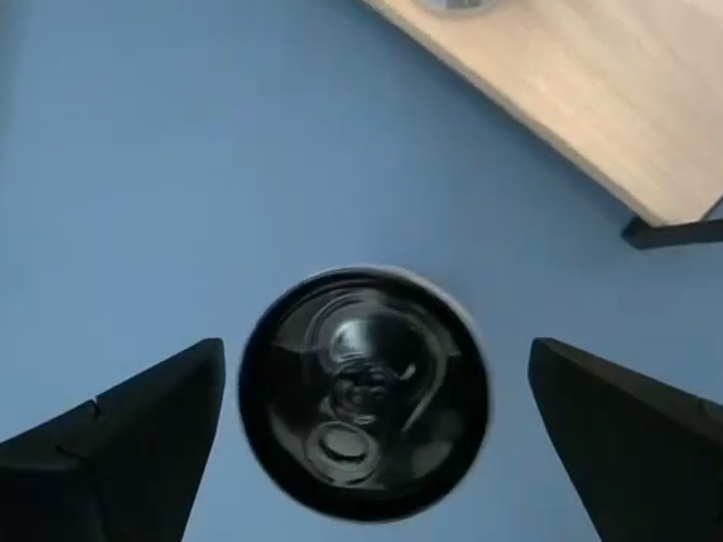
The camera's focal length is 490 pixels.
Query: Give the two-axis move, ignoring depth, that centers the gripper on the black lid at (365,395).
Result: 0.3 cm left and 0.4 cm down.
